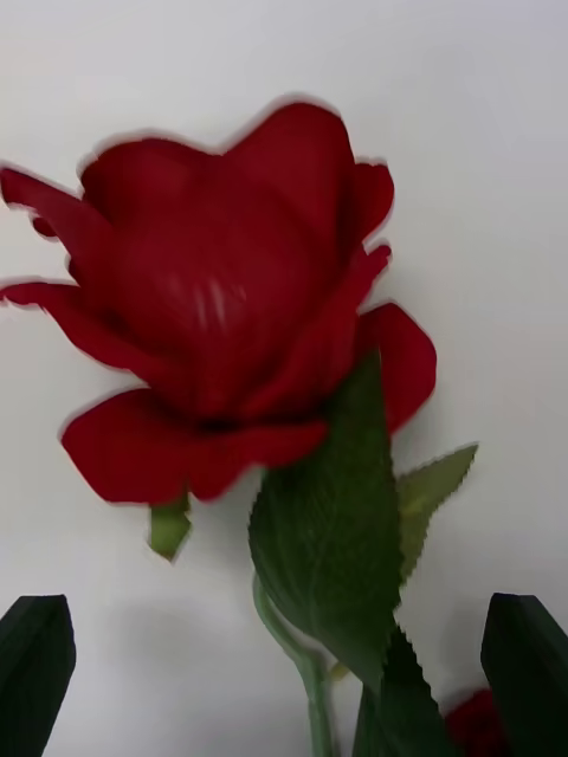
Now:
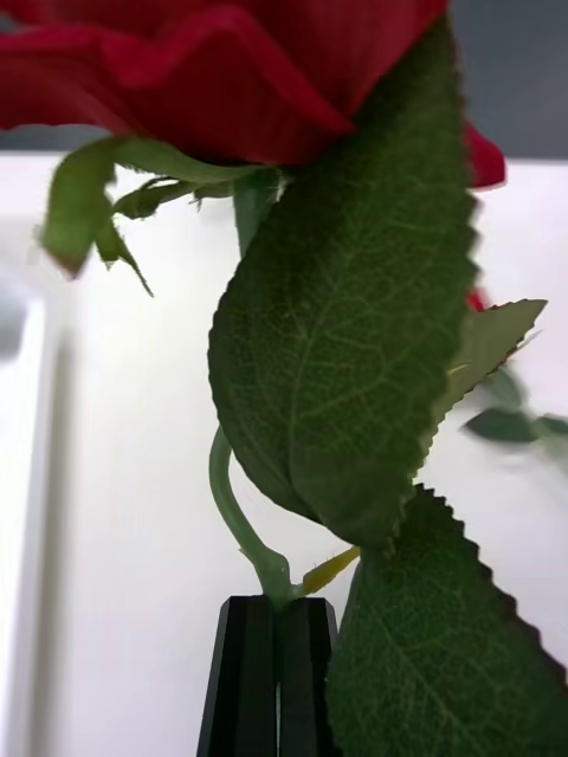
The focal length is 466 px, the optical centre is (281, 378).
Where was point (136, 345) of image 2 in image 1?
out of view
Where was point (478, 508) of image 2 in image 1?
out of view
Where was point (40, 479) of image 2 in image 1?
out of view
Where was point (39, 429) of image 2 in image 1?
out of view
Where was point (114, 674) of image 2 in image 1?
[48, 555]
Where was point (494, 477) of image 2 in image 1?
out of view
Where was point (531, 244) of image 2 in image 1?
out of view
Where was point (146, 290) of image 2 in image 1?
out of view
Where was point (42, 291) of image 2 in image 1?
out of view
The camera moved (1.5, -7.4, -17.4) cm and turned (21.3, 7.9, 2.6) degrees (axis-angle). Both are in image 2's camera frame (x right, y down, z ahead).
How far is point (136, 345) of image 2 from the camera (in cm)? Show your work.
In image 1: out of view, so can't triangulate
Estimated depth ≈ 36.4 cm
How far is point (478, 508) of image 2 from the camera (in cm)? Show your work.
In image 1: out of view, so can't triangulate
Estimated depth ≈ 34.4 cm
